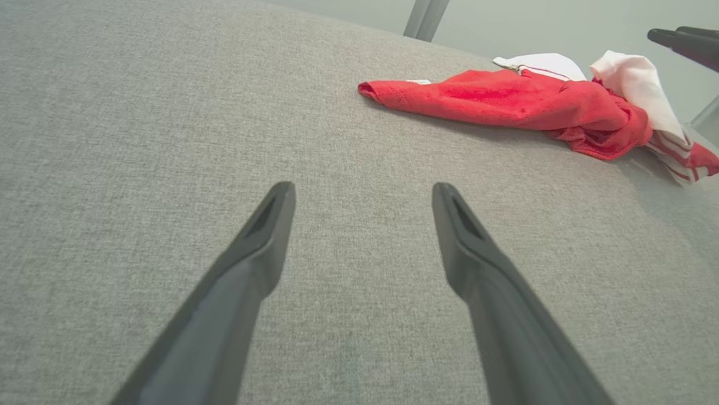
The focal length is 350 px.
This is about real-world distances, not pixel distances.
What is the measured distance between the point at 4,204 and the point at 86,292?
2.40 inches

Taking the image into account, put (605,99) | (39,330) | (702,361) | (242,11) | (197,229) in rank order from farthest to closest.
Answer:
1. (242,11)
2. (605,99)
3. (702,361)
4. (197,229)
5. (39,330)

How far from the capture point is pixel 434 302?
0.604 ft

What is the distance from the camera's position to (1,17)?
0.227 meters

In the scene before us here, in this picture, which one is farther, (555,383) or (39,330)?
(39,330)

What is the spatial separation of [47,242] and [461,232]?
0.170 m

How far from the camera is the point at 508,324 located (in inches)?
2.68

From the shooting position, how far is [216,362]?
0.063 meters

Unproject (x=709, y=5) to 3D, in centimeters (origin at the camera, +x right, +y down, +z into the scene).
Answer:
(85.4, -47.6, 76.5)

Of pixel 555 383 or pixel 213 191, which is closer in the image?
pixel 555 383

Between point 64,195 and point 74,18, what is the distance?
0.621 feet

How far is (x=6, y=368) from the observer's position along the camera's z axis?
11.7 cm

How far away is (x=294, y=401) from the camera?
14.2 centimetres

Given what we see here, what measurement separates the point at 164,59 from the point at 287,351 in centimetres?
22.2

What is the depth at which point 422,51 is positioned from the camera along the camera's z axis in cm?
40.0

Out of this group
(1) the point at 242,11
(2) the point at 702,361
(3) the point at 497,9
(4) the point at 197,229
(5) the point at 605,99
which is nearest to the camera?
(4) the point at 197,229

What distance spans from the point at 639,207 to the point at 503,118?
145mm

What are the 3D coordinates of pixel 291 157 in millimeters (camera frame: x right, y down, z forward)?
(-43, -29, 212)

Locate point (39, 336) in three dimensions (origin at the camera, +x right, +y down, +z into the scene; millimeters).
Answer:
(-120, 51, 125)

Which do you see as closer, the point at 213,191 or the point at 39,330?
the point at 39,330

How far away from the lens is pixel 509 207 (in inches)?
9.56

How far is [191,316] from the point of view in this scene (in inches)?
2.54

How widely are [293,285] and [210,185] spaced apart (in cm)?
7.1
